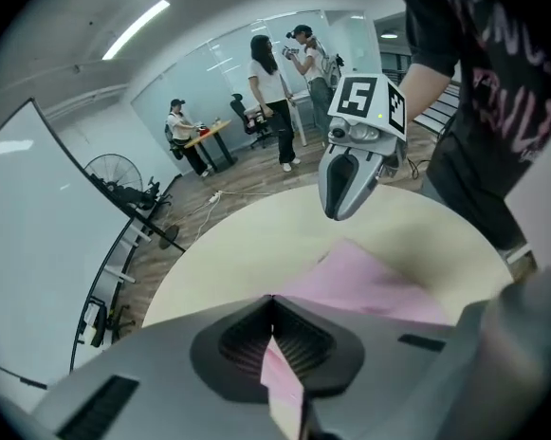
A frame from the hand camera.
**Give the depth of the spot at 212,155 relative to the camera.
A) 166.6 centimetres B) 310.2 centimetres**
B) 310.2 centimetres

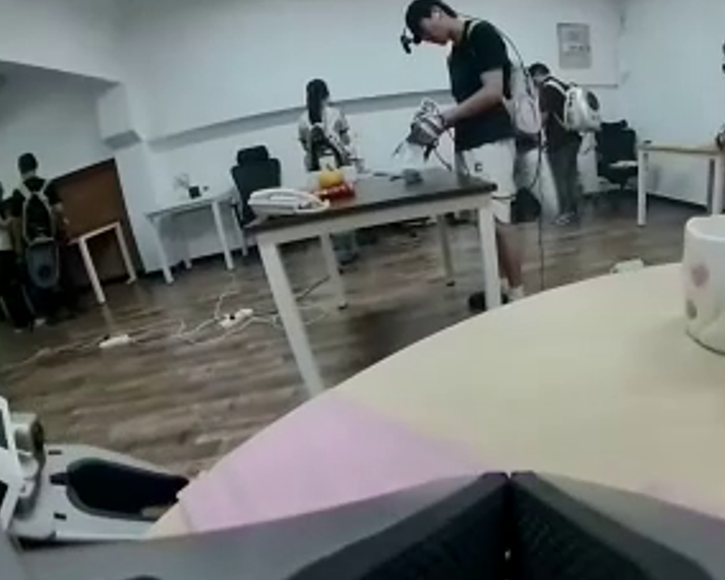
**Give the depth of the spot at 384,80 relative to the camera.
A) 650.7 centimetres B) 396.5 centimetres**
B) 396.5 centimetres

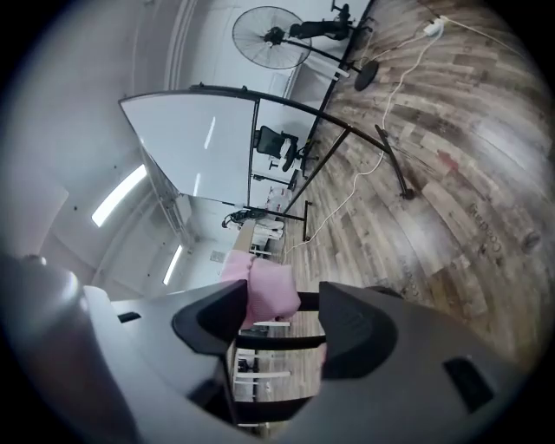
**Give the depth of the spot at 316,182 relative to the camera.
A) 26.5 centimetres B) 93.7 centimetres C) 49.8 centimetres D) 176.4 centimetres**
D) 176.4 centimetres

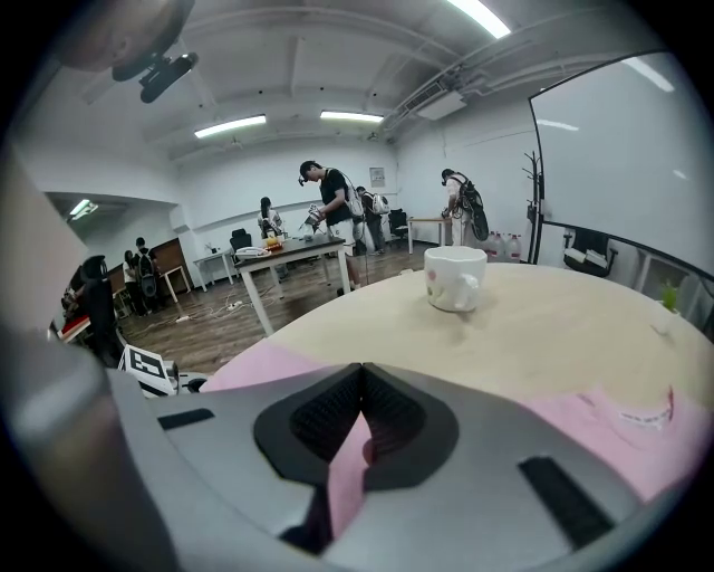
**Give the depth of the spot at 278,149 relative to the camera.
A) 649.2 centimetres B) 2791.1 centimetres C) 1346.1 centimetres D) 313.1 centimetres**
D) 313.1 centimetres

